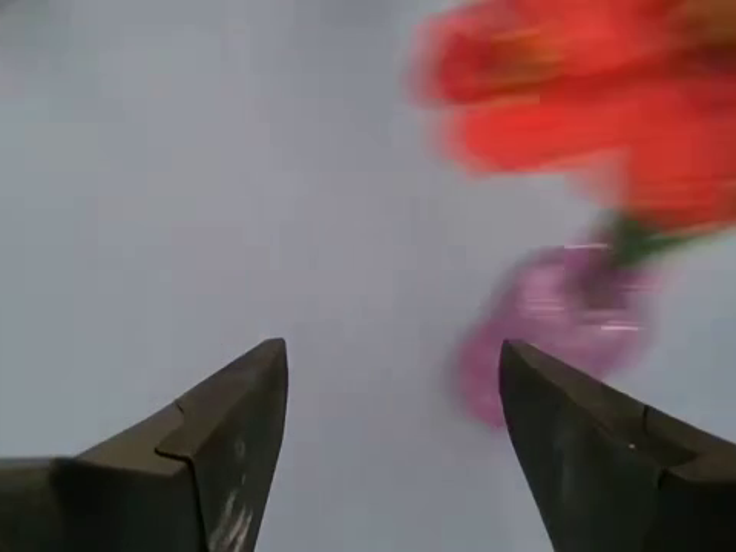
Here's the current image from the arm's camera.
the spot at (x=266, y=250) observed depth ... 0.31 metres
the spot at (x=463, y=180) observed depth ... 0.34 metres
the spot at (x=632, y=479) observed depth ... 0.06 metres
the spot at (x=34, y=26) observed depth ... 0.40 metres
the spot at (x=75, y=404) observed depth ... 0.25 metres
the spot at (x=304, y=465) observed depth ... 0.24 metres
